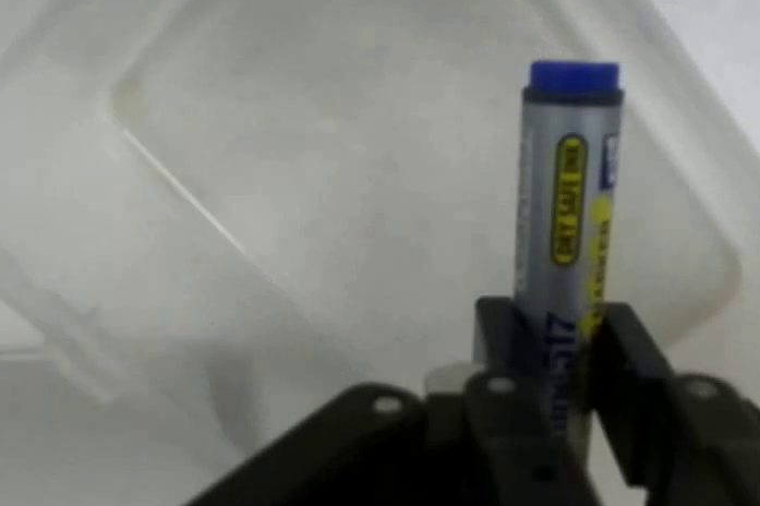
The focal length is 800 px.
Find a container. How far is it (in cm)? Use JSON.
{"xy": [218, 167], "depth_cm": 21.7}
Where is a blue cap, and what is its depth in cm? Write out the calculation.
Location: (563, 76)
Opposite edges: (530, 76), (619, 79)
Size in the image = sqrt((619 - 530)^2 + (79 - 76)^2) = 89 px
Real size: about 1.6 cm
Distance = focal length * real size / size in the image = 800 * 1.6 / 89 = 14.4 cm
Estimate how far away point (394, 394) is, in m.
0.12
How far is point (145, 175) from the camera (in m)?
0.22
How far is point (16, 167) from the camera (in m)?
0.22
